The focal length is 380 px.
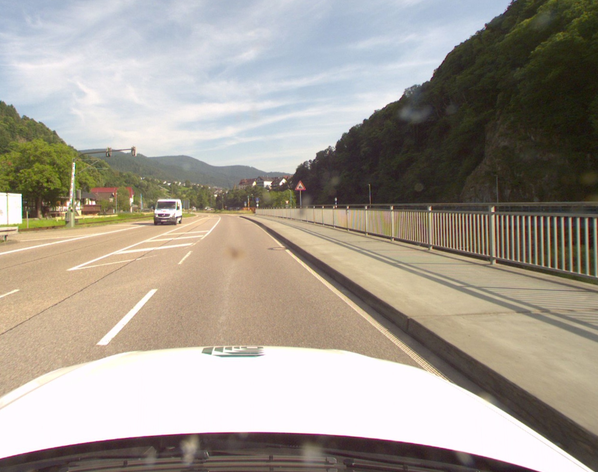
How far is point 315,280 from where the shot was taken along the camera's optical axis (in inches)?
309

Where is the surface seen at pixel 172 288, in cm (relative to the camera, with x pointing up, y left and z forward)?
(-99, 242, 687)

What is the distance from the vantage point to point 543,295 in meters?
5.88

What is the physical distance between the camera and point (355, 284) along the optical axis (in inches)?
268

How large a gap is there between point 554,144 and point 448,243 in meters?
85.0

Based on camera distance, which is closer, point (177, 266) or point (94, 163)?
point (177, 266)

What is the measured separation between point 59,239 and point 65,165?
131 feet

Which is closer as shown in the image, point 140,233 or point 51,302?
point 51,302

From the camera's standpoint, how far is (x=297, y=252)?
495 inches

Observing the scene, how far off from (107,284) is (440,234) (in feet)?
26.1

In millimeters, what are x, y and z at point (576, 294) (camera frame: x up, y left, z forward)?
(-723, -3550, 5886)

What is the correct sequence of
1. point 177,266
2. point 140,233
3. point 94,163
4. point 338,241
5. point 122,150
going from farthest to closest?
point 94,163
point 122,150
point 140,233
point 338,241
point 177,266

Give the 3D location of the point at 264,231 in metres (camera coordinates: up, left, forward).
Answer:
(0.29, 2.25, 22.34)

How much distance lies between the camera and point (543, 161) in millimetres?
80632

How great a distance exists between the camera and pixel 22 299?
221 inches

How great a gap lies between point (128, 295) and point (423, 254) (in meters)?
6.99

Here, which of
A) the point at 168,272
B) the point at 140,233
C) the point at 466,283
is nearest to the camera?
the point at 466,283

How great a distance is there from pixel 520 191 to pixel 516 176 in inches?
132

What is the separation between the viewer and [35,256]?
1062 centimetres

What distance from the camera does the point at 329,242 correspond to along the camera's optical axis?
13.2 m

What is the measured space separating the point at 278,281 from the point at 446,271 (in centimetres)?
309

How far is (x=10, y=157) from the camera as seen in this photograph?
47308mm

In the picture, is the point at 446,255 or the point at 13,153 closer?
the point at 446,255
